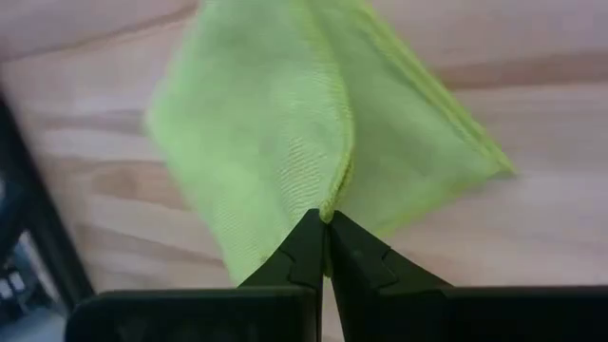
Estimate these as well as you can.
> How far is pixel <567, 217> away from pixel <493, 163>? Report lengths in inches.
~1.5 in
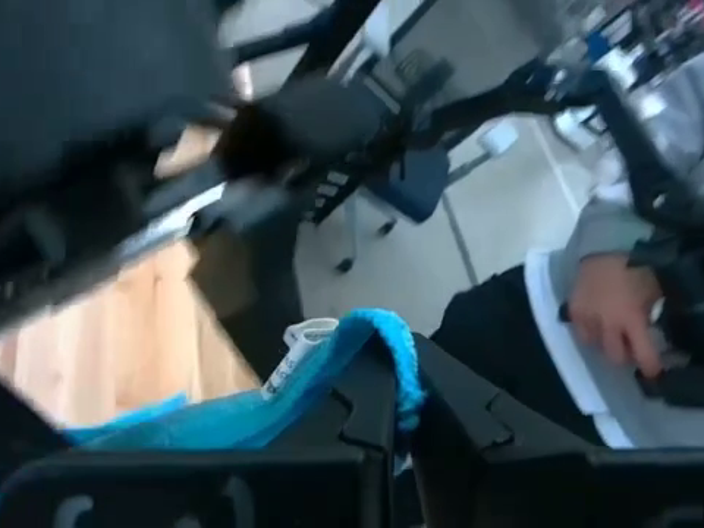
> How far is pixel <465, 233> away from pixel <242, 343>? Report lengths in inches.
~104.6 in
